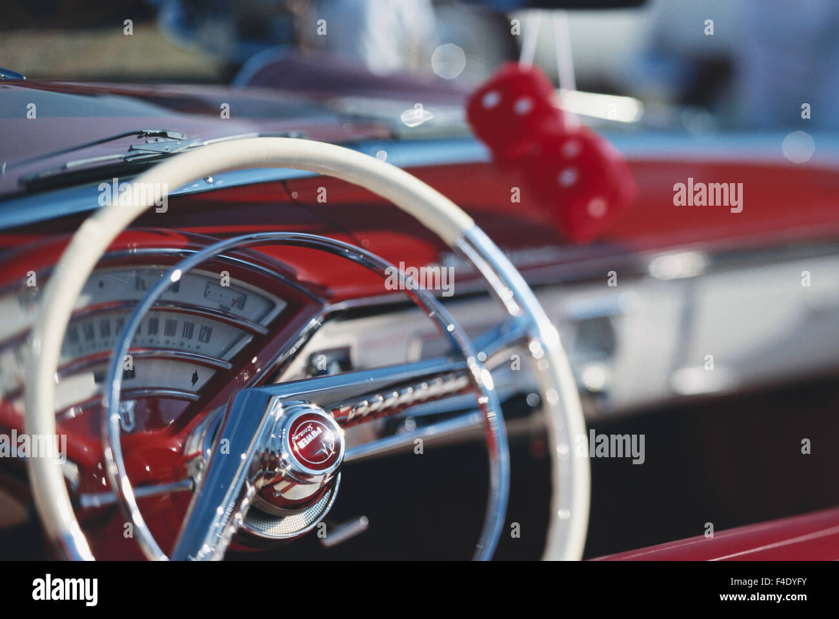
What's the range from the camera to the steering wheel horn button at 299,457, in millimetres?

1008 mm

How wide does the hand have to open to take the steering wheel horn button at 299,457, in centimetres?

5.8 cm

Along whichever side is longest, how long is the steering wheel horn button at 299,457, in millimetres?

87 mm

